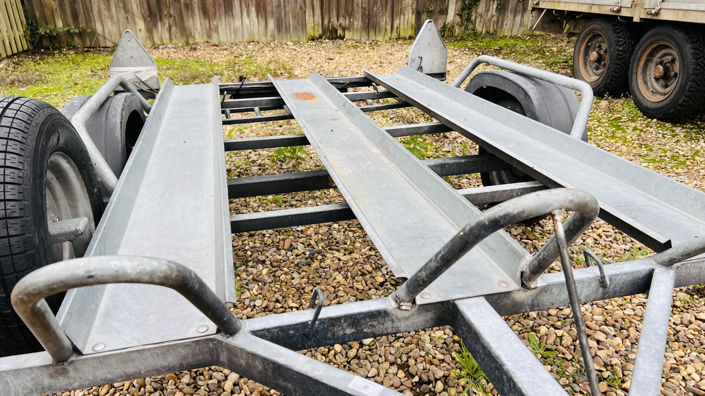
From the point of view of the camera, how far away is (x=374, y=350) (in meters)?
2.66

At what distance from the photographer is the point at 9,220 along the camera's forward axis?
1471 mm

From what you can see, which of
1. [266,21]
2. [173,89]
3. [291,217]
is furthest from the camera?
[266,21]

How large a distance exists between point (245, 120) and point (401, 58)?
7.41m

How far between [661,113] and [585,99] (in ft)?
13.3

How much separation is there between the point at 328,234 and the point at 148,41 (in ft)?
31.1

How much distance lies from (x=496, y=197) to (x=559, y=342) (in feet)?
3.21

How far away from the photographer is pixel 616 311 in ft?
9.63

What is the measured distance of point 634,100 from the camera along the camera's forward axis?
6.32m

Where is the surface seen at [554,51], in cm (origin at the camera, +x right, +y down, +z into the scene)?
(472, -343, 1051)

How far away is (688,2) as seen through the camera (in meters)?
5.23

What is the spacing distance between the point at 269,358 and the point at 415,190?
1397 millimetres

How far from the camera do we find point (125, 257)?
37.9 inches

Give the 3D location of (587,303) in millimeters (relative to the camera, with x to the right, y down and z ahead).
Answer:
(1442, 650, 2760)

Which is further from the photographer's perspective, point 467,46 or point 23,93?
point 467,46

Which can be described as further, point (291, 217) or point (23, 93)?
point (23, 93)

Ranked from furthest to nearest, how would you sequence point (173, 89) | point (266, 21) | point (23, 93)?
point (266, 21), point (23, 93), point (173, 89)

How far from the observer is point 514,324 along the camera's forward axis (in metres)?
2.83

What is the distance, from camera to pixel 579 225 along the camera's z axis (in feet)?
3.98

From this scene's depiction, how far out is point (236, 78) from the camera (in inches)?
342

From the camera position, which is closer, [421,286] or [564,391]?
[564,391]

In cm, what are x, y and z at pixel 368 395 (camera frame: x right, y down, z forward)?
(4, 50, 113)

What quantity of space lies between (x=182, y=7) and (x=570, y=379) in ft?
37.4
